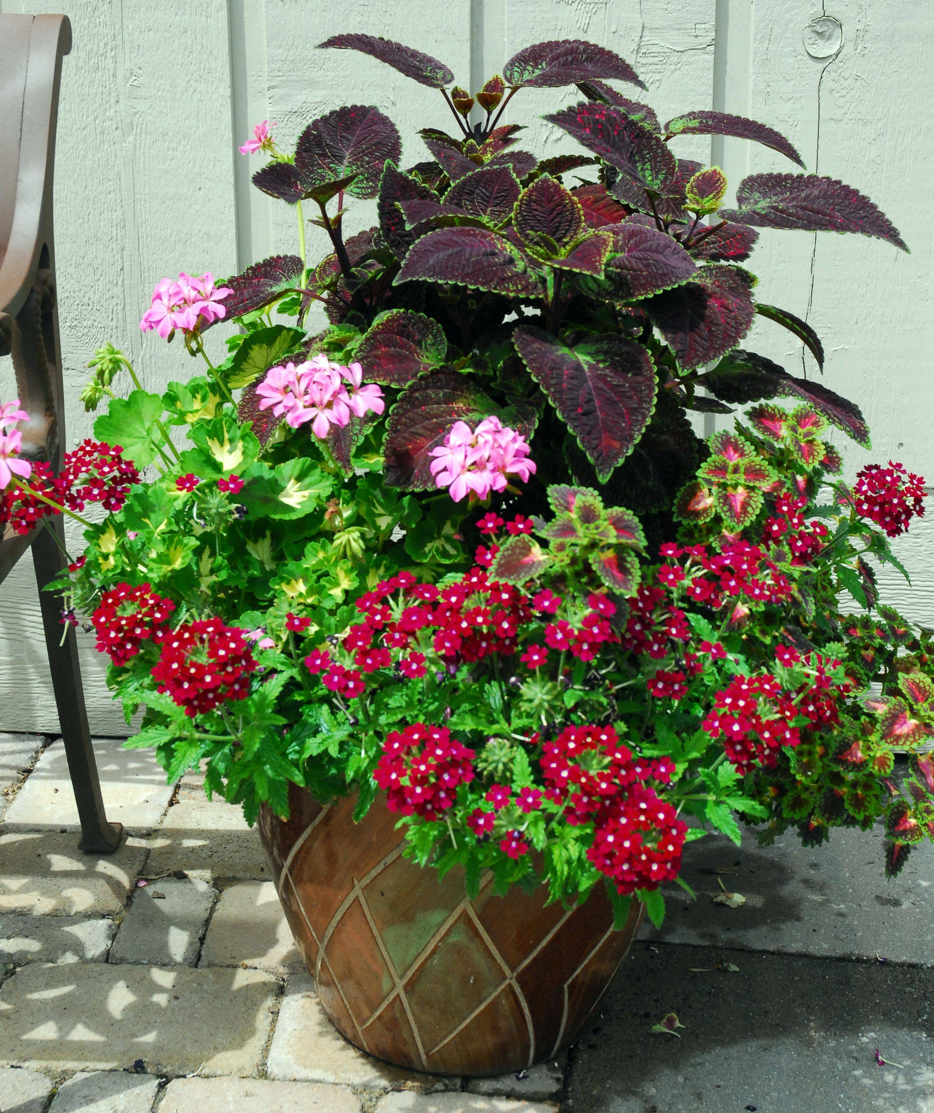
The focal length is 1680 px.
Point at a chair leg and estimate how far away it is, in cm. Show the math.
Location: (72, 698)
Edges: (42, 528), (99, 851)
Span in pixels = √((99 − 42)² + (851 − 528)²) = 328 px
Physical span ≈ 37.1 cm
Depth = focal length × physical span ÷ span in pixels = 1680 × 37.1 ÷ 328 = 190.0 cm
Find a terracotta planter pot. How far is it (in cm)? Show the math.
Location: (433, 946)
Edges: (266, 856), (583, 1023)
Span in pixels = √((583 − 266)² + (1023 − 856)²) = 358 px
Physical span ≈ 33.1 cm
Depth = focal length × physical span ÷ span in pixels = 1680 × 33.1 ÷ 358 = 155.3 cm
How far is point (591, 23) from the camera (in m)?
2.04
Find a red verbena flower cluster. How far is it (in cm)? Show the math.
Location: (204, 665)
Edges: (152, 671), (255, 659)
Span in pixels = √((255 − 152)² + (671 − 659)²) = 104 px
Physical span ≈ 8.3 cm
Depth = focal length × physical span ÷ span in pixels = 1680 × 8.3 ÷ 104 = 134.1 cm
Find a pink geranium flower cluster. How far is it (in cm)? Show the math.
Location: (319, 394)
Edges: (256, 391), (382, 397)
Span in pixels = √((382 − 256)² + (397 − 391)²) = 126 px
Physical span ≈ 10.8 cm
Depth = focal length × physical span ÷ span in pixels = 1680 × 10.8 ÷ 126 = 144.0 cm
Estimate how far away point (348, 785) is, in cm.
147.4
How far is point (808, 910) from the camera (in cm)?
190.5
